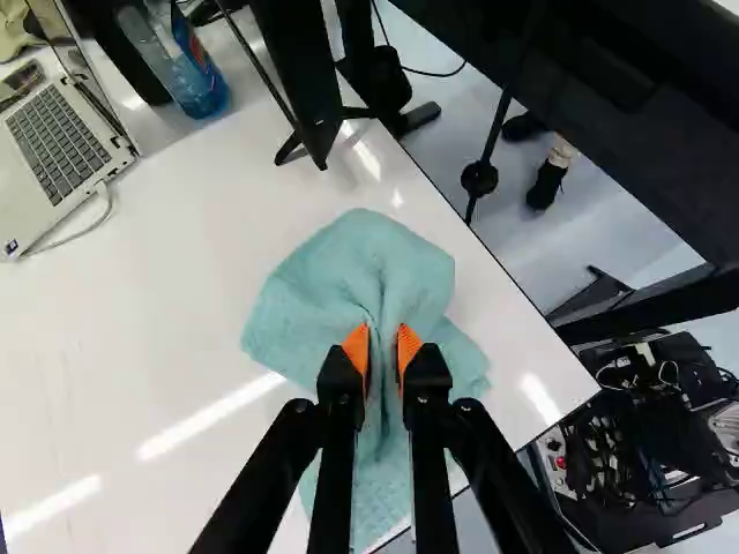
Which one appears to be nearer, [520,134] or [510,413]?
[510,413]

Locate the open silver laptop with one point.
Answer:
(59, 146)

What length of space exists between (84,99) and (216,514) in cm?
66.6

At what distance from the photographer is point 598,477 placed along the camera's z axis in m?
0.720

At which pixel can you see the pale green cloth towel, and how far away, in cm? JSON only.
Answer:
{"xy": [358, 271], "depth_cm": 23.0}

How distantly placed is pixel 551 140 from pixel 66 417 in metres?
1.699

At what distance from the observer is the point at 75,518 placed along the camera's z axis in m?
0.251

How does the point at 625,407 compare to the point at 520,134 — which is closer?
the point at 625,407

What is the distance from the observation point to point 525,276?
1.078m

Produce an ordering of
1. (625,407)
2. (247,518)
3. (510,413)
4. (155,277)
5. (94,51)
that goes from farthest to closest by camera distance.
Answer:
1. (625,407)
2. (94,51)
3. (155,277)
4. (510,413)
5. (247,518)

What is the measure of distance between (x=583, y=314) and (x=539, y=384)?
1.713 feet

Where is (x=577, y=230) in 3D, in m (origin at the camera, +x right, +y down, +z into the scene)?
(0.811, -0.232, 1.125)

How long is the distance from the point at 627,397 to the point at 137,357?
1078mm

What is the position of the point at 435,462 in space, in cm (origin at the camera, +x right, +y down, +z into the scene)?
(2.0, 6.4, 10.0)

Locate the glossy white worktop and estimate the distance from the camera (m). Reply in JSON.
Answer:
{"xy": [151, 290], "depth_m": 0.326}

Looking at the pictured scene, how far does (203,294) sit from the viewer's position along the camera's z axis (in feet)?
1.045

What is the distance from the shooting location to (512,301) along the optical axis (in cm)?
28.7

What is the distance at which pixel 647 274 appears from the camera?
41.50 inches

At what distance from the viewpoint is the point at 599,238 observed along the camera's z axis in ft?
3.637

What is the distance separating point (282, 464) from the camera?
0.334 ft
